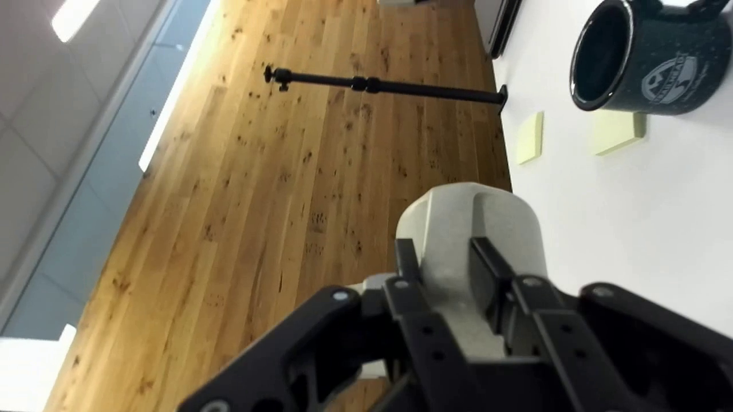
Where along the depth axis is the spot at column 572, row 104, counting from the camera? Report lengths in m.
The camera is 0.59 m from the spot at column 572, row 104.
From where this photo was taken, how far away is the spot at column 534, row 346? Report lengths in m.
Its depth is about 0.10 m.
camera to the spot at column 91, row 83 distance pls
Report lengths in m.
Estimated at 2.16 m.
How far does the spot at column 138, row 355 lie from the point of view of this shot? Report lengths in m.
The depth is 1.50 m.
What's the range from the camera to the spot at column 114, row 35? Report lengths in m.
Looks like 2.31 m.
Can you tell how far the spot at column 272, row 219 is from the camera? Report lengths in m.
1.76 m, roughly.
